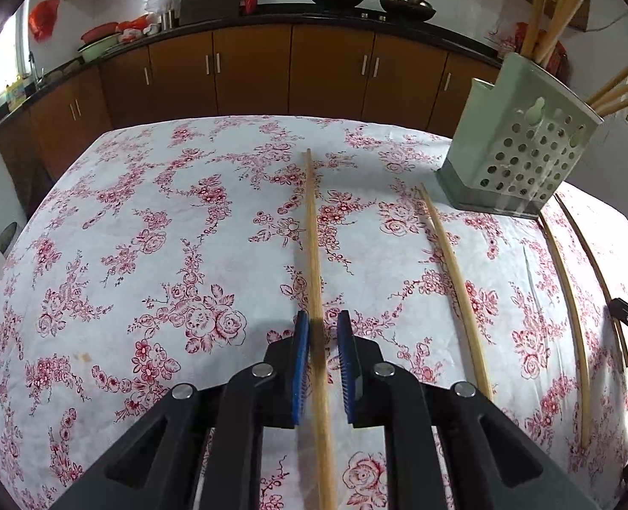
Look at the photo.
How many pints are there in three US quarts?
There are six pints in three US quarts.

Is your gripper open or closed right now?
At least partly open

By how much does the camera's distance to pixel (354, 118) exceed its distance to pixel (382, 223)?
Approx. 1.052 meters.

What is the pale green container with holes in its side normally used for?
Holding utensils or sticks

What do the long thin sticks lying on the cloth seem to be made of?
Wood or bamboo

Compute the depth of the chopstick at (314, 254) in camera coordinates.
Approx. 0.159 meters.

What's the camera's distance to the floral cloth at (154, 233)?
Approx. 0.160 meters.

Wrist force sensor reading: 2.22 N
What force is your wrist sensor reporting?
The wrist sensor is reporting 2.22 N.

